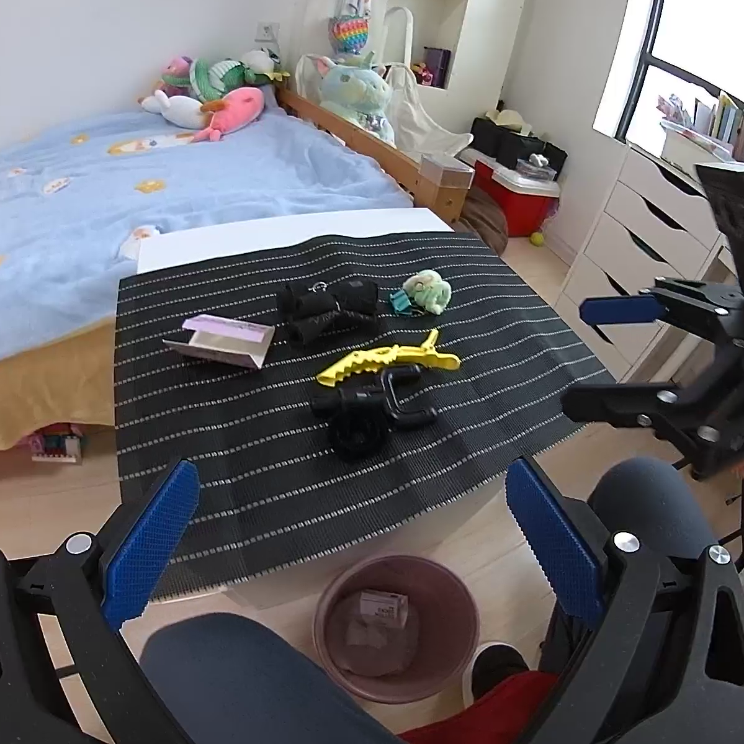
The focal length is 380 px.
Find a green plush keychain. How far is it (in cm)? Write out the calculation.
Position in the image: (427, 293)
Endpoints: (415, 305), (441, 277)
Apparent size = √((441 − 415)² + (305 − 277)²) = 38 px
Physical size ≈ 3.5 cm
Depth = focal length × physical size / apparent size = 380 × 3.5 / 38 = 35.0 cm
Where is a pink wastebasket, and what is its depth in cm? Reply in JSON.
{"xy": [398, 622], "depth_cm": 50.9}
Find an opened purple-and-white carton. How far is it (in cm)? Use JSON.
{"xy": [224, 342], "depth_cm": 26.7}
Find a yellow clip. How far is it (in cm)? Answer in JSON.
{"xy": [386, 361], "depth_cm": 27.7}
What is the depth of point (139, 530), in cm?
7.3
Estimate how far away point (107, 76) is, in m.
0.895
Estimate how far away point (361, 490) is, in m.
0.221
